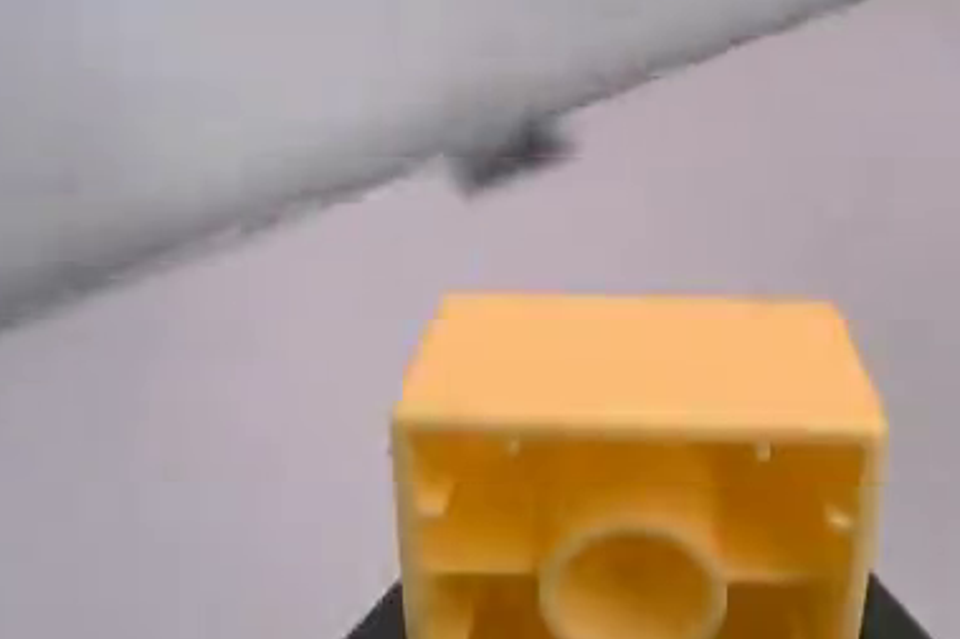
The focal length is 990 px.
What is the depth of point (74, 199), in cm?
40.7
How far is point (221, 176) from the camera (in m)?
0.447
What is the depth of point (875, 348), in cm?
44.9
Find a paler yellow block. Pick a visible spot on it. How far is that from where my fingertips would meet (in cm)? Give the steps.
Where the fingertips would meet: pixel (632, 607), depth ≈ 9.5 cm
Paler yellow block: pixel (637, 477), depth ≈ 6.9 cm
Forward = object depth - fingertip depth = 6.9 - 9.5 = -2.6 cm
Right of the fingertips ≈ 0.0 cm
Down from the fingertips ≈ -1.8 cm
Total distance = √(forward² + right² + down²) = √((-2.6)² + 0.0² + (-1.8)²) = 3.2 cm
